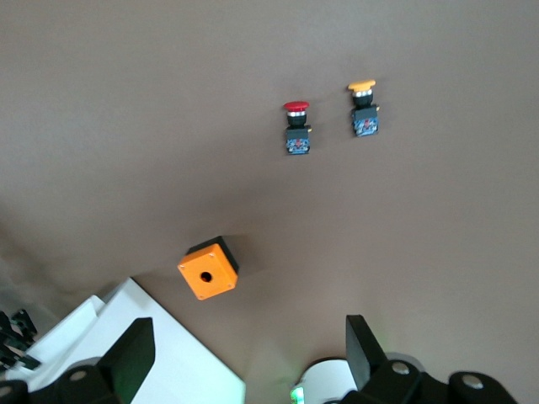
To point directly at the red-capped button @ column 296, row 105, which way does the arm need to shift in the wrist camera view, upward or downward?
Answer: In the picture, up.
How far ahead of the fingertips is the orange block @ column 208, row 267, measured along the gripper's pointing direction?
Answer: Close to 38.0 centimetres.
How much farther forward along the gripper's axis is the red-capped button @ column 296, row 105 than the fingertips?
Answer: Still 34.3 centimetres.
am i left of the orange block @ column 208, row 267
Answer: no
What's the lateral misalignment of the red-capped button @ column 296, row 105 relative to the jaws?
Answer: Should be 5.2 centimetres right.
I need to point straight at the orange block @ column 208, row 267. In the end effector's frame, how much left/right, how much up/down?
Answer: Go 9.2 centimetres left and 9.3 centimetres down.
